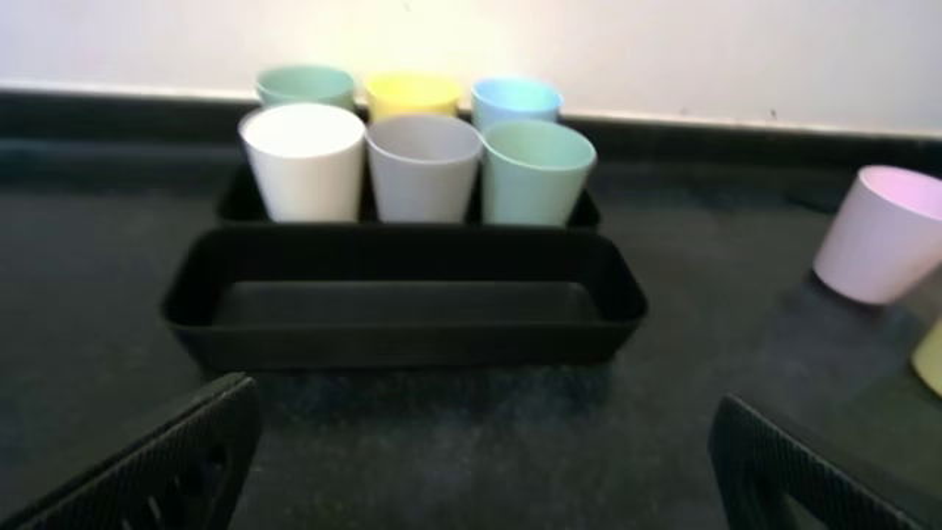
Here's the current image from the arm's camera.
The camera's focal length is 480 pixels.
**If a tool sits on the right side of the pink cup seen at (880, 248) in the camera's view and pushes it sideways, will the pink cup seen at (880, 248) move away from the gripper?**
no

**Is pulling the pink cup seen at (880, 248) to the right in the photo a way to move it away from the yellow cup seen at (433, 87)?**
yes

